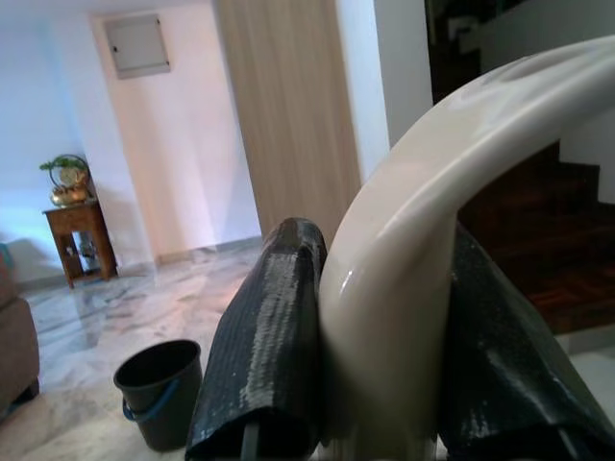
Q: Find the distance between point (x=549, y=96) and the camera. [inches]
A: Approx. 3.3 in
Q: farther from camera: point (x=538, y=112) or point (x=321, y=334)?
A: Point (x=538, y=112)
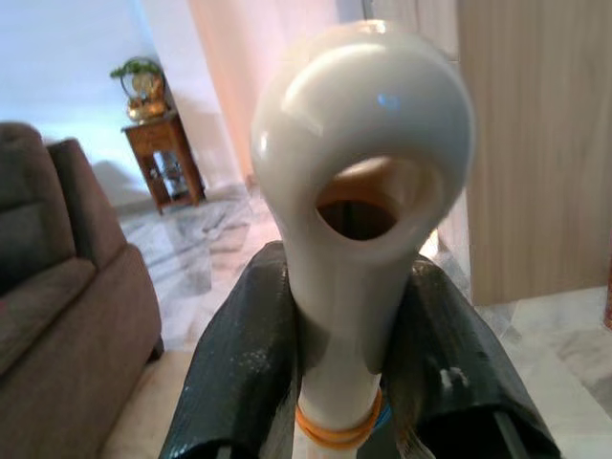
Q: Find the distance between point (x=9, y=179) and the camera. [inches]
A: Approx. 36.3 in
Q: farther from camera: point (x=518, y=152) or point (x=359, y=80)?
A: Point (x=518, y=152)
